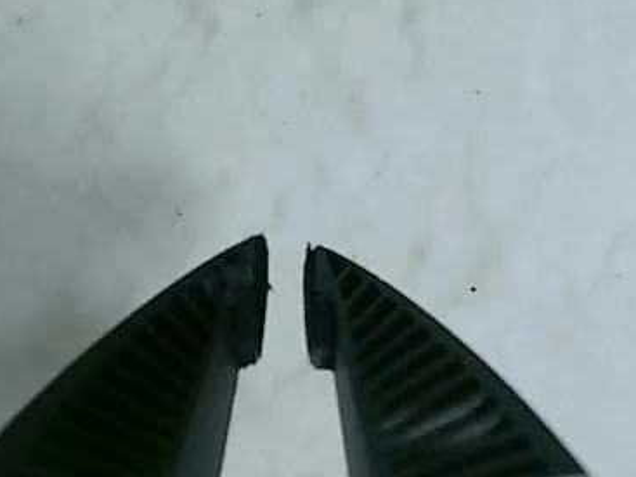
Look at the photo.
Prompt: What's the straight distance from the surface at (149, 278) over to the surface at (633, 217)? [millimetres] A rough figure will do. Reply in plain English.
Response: I'd say 120 millimeters.

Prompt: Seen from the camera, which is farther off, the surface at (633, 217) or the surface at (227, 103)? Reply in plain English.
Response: The surface at (633, 217) is further away.

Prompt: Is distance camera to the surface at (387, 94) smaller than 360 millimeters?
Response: yes

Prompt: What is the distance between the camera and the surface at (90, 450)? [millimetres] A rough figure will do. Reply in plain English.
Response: The surface at (90, 450) sits about 91 millimeters away.

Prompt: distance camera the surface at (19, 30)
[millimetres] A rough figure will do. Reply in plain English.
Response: 143 millimeters from the camera.

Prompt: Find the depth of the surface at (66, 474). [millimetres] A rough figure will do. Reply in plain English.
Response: Roughly 88 millimeters.

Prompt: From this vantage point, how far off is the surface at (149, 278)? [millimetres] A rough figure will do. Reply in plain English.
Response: Maybe 149 millimeters.

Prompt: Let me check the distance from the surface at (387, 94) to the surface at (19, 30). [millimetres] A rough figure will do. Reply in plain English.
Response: I get 75 millimeters.

